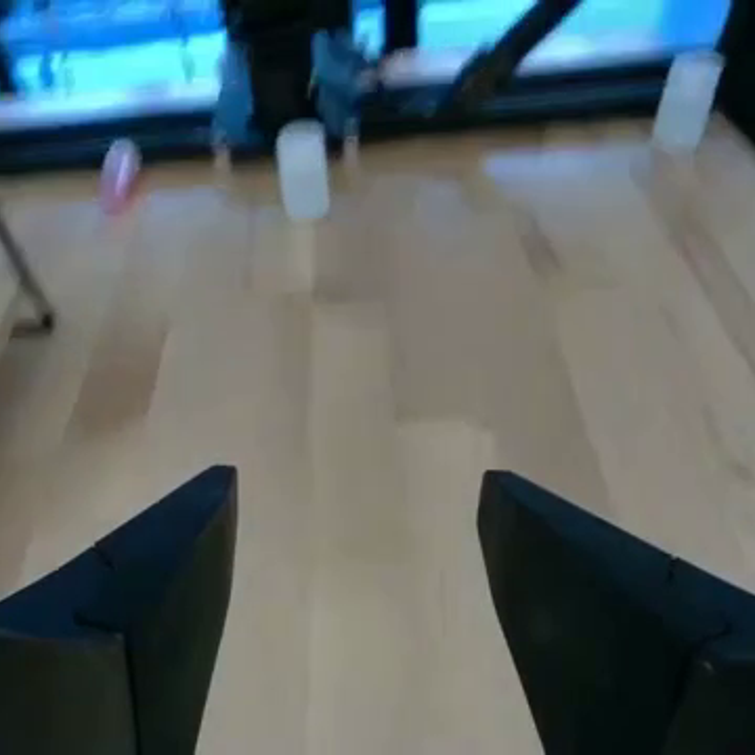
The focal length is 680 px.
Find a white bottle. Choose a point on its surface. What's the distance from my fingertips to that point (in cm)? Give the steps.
Where the fingertips would meet: pixel (362, 502), depth ≈ 11.0 cm
White bottle: pixel (300, 143), depth ≈ 45.8 cm
Ahead = object depth − fingertip depth = 45.8 − 11.0 = 34.8 cm
Right of the fingertips ≈ -0.9 cm
Down from the fingertips ≈ -18.1 cm
Straight-line distance = √(ahead² + right² + down²) = √(34.8² + (-0.9)² + (-18.1)²) = 39.2 cm
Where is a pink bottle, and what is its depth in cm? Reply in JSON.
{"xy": [122, 154], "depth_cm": 56.2}
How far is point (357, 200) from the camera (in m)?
0.512
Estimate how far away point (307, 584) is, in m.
0.305
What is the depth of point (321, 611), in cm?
29.6
